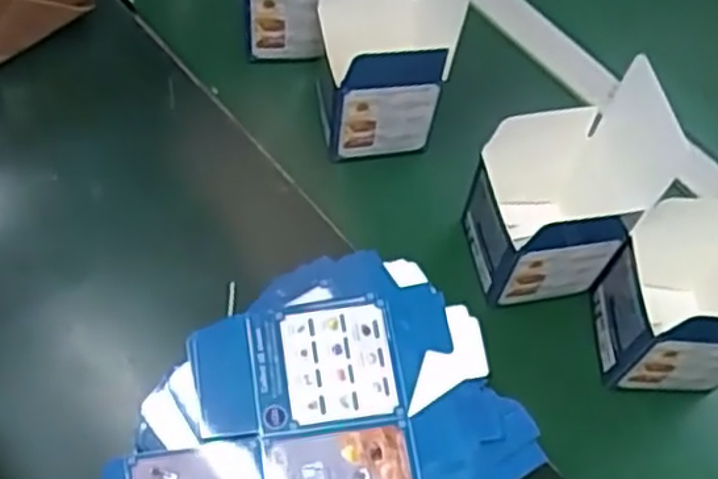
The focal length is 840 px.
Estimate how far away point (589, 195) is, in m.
0.548
